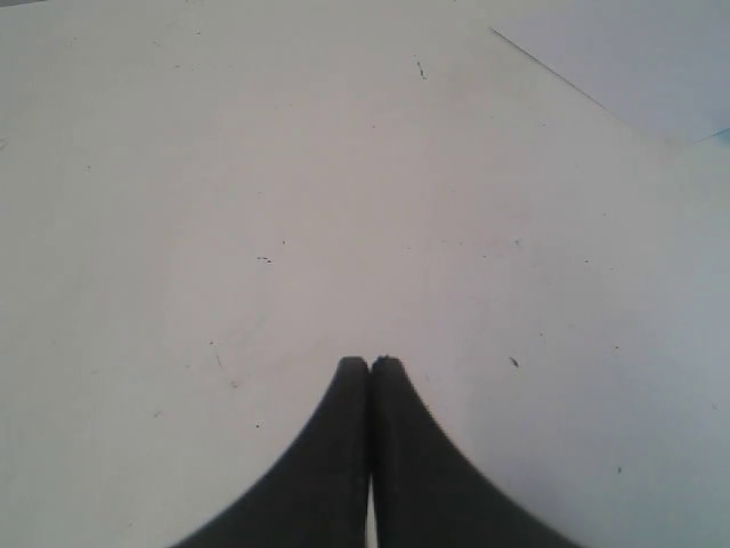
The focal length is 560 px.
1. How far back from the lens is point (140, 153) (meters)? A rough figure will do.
0.40 meters
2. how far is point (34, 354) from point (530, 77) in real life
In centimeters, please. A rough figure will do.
37 centimeters
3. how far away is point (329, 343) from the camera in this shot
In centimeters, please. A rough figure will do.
27 centimeters
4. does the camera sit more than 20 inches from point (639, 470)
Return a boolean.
false
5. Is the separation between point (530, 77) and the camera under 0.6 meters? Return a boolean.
true
